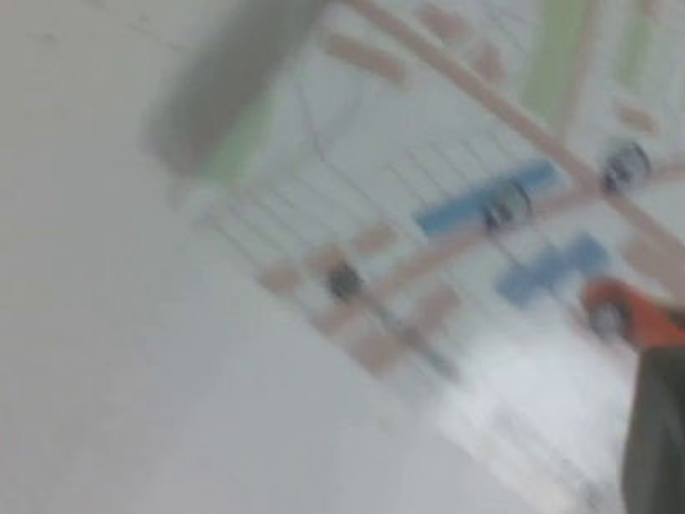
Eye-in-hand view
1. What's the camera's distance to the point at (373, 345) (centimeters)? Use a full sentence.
The point at (373, 345) lies at roughly 25.1 centimeters from the camera.
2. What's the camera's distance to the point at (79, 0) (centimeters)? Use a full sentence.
The point at (79, 0) lies at roughly 24.5 centimeters from the camera.
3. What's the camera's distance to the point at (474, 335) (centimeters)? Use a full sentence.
The point at (474, 335) lies at roughly 25.3 centimeters from the camera.
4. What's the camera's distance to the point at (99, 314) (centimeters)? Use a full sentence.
The point at (99, 314) lies at roughly 26.5 centimeters from the camera.
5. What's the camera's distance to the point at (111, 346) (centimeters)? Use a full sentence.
The point at (111, 346) lies at roughly 26.7 centimeters from the camera.
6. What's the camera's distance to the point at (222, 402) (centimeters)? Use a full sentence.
The point at (222, 402) lies at roughly 27.4 centimeters from the camera.
